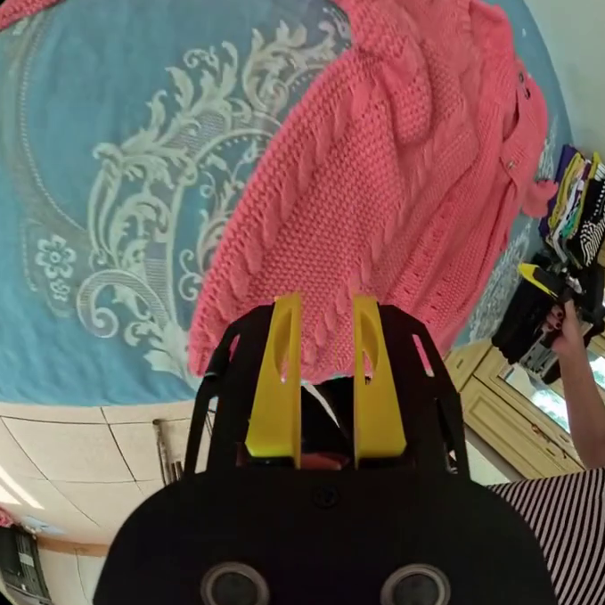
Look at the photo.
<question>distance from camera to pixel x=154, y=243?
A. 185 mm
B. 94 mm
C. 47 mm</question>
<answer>A. 185 mm</answer>
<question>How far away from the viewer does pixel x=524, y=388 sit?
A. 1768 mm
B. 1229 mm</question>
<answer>B. 1229 mm</answer>
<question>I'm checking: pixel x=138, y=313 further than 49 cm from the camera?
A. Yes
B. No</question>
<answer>B. No</answer>
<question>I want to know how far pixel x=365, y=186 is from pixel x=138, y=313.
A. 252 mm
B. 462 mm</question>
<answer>A. 252 mm</answer>
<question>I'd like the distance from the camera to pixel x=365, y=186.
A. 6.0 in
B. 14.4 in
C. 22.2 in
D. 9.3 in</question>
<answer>D. 9.3 in</answer>
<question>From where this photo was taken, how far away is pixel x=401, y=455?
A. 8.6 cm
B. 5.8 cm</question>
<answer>B. 5.8 cm</answer>
